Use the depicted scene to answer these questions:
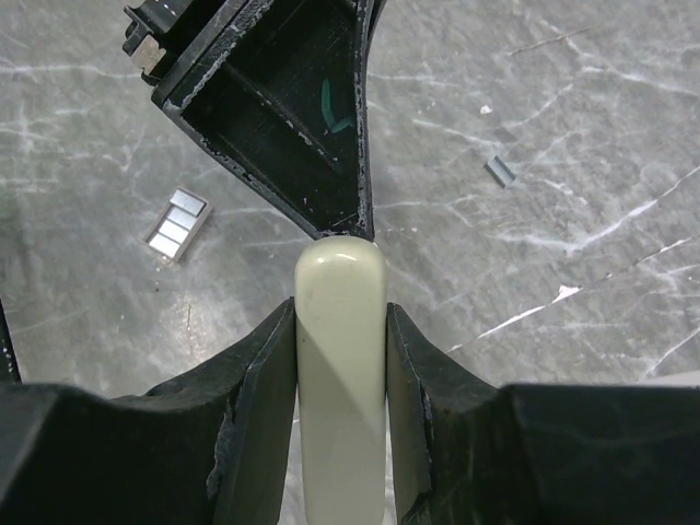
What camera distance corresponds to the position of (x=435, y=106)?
390 millimetres

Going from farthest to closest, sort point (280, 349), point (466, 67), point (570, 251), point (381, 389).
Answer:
point (466, 67) > point (570, 251) > point (381, 389) > point (280, 349)

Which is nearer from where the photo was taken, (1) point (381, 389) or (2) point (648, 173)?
(1) point (381, 389)

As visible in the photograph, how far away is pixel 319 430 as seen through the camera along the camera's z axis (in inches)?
5.38

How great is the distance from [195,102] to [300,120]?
0.110ft

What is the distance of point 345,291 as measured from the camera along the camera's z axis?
0.415 feet

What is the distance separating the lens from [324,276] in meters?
0.125

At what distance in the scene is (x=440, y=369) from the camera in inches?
3.45

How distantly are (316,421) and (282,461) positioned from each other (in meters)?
0.022

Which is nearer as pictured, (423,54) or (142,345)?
(142,345)

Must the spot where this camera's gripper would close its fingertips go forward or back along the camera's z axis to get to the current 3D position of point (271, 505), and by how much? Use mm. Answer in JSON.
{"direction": "back", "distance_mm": 48}

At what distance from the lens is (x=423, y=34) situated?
40.8cm

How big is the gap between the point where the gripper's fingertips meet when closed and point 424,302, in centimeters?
20.7

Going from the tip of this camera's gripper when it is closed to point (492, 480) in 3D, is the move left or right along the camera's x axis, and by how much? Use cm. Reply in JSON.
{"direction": "right", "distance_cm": 1.9}

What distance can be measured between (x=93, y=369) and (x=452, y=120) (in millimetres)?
358

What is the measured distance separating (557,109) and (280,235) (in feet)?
0.917

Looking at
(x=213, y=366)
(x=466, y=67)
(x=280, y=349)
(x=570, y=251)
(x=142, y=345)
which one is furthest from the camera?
(x=466, y=67)

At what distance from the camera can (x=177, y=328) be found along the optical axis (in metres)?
0.331

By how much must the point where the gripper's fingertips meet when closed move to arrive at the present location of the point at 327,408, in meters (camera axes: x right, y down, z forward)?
(-0.004, 0.028, -0.014)

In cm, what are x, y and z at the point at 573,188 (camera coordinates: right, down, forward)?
(19.1, -6.3, 37.9)

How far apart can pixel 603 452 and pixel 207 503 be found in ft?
0.197

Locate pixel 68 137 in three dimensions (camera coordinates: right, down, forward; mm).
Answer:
(-247, -105, 364)

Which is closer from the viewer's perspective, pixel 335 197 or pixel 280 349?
pixel 280 349

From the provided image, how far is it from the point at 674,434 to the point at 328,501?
0.135m

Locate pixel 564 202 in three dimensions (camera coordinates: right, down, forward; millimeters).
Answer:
(181, -50, 375)

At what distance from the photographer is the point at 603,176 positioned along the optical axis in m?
0.383

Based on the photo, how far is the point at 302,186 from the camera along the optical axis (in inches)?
6.00
